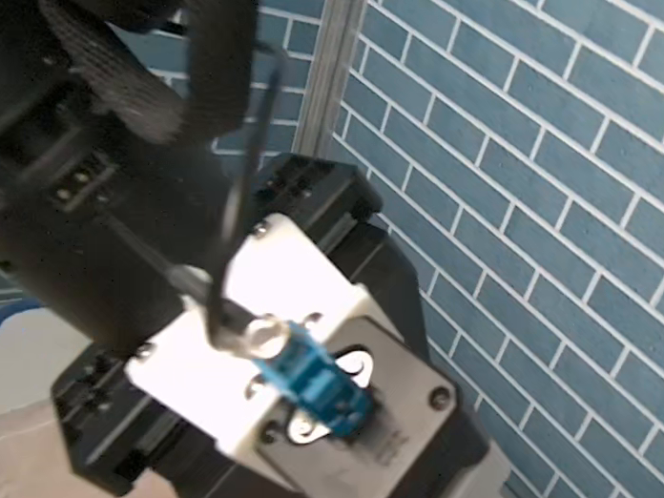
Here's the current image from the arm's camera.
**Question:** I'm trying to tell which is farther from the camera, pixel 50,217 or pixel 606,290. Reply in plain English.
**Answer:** The more distant is pixel 606,290.

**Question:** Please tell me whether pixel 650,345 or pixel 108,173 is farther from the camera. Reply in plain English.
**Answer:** It would be pixel 650,345.

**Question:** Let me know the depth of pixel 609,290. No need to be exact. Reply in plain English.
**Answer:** I'd say 58 centimetres.

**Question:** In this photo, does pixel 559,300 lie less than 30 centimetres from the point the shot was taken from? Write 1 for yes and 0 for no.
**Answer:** 0

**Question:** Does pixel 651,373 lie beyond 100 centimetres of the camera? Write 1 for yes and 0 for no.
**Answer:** 0

